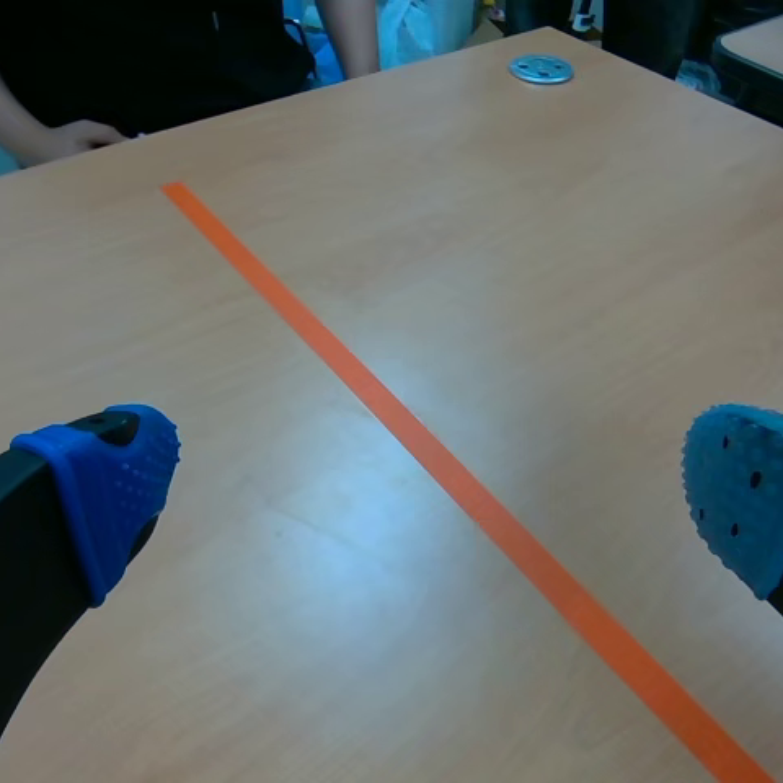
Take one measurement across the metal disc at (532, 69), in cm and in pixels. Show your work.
True size ≈ 7.4 cm
Edges: (509, 69), (573, 69)
Size in the image = 573 - 509 = 64 px
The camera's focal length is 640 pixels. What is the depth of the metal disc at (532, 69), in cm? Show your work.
Distance = focal length * true size / size in the image = 640 * 7.4 / 64 = 74.0 cm
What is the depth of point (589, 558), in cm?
33.7
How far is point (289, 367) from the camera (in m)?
0.417
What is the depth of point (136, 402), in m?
0.394
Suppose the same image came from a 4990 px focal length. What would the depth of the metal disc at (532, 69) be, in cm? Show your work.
Distance = focal length * true size / size in the image = 4990 * 7.4 / 64 = 577.0 cm
